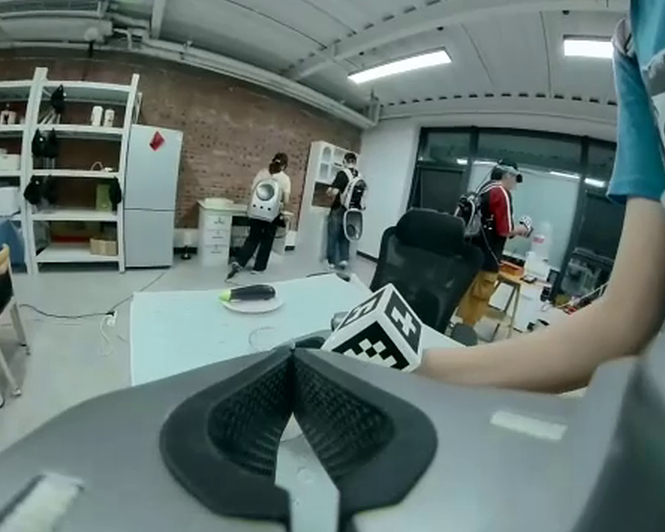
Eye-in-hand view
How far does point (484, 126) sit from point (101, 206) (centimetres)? It comes to 515.0 centimetres.
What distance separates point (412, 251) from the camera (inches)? 44.3 inches, roughly.
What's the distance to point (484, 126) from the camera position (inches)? 112.9 inches.
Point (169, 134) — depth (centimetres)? It's about 159.9 centimetres away.
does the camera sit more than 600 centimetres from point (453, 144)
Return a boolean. false
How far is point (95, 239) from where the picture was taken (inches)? I'd say 58.5 inches.
